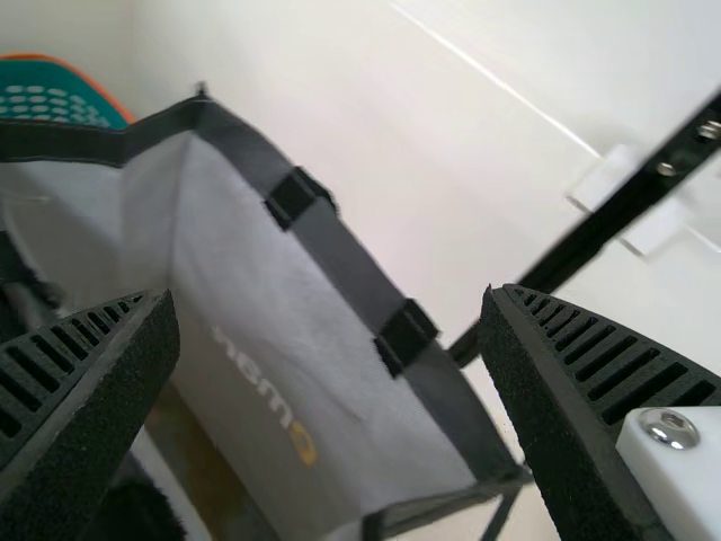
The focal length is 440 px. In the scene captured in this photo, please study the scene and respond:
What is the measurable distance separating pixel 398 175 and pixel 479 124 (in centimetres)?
14.2

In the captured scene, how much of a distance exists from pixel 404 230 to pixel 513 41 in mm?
286

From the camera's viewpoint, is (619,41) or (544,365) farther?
(619,41)

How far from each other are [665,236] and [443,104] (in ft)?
0.96

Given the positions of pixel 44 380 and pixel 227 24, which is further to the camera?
pixel 227 24

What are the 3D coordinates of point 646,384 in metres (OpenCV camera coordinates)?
(0.048, 0.019, 0.073)

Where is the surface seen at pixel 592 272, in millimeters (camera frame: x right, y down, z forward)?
(272, 3, 519)

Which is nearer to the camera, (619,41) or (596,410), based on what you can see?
(596,410)

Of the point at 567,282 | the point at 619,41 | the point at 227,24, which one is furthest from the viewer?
the point at 227,24

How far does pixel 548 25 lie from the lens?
18.19 inches

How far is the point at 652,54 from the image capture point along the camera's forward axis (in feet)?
1.38

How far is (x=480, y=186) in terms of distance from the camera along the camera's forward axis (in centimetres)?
56.7

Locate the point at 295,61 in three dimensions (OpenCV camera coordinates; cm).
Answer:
(-10.2, -32.3, 68.2)

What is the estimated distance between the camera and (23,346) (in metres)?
0.08

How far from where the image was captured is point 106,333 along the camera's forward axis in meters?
0.09

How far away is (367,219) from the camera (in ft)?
2.33

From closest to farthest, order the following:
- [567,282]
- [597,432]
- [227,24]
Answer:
[597,432]
[567,282]
[227,24]

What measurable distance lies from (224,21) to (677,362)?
849 mm

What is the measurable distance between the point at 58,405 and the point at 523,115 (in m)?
0.53

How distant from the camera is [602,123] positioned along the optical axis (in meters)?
0.46

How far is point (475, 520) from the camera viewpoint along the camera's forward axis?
589mm

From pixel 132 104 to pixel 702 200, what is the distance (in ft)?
3.43

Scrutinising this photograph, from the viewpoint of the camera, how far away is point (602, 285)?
0.52 m
